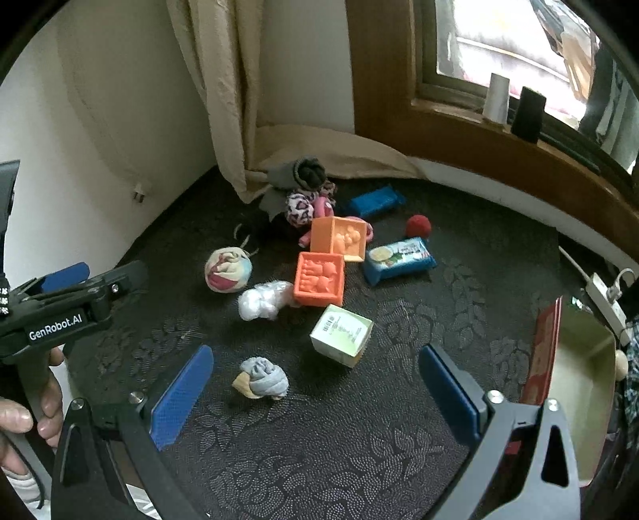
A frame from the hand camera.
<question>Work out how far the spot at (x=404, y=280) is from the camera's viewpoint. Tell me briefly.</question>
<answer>Approximately 324 millimeters.</answer>
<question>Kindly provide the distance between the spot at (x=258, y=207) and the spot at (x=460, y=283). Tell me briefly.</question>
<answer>Somewhere around 359 millimeters.</answer>
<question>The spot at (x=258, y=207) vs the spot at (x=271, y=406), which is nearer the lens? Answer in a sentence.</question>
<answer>The spot at (x=271, y=406) is closer to the camera.</answer>
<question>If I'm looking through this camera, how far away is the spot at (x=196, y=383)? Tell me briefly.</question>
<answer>About 91 millimeters from the camera.</answer>
